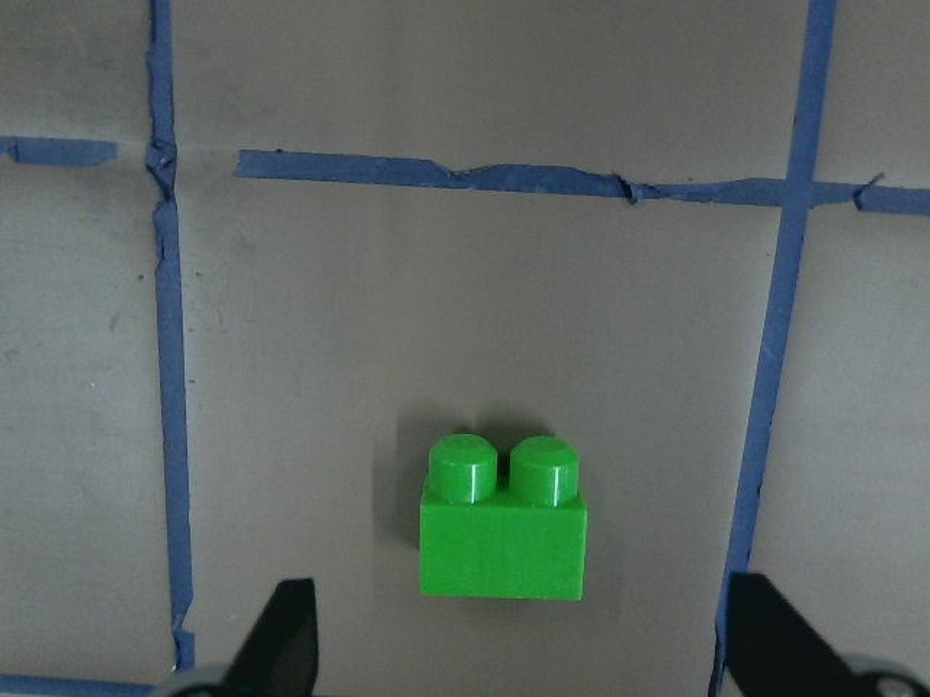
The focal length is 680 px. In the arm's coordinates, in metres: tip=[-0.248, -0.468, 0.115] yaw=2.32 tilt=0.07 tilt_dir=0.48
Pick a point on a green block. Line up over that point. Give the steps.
Green block: at (499, 537)
Going straight down, the gripper lands at: (503, 450)
Error right in the picture ≈ -0.002 m
Error up in the picture ≈ -0.029 m
Picture right, in the arm's axes = (cos(yaw), sin(yaw)) = (cos(2.32), sin(2.32)) = (-0.681, 0.732)
Picture up, in the arm's axes = (-sin(yaw), cos(yaw)) = (-0.732, -0.681)
Move = error right · picture right + error up · picture up = -0.002 · (-0.681, 0.732) + (-0.029) · (-0.732, -0.681) = (0.023, 0.018) m
Target = tip + move = (-0.248, -0.468) + (0.023, 0.018) = (-0.225, -0.450) m
Length of the move = √(0.023² + 0.018²) = 0.029 m
Lined up already (within 0.02 m)? 0.029 ≥ 0.02, so no
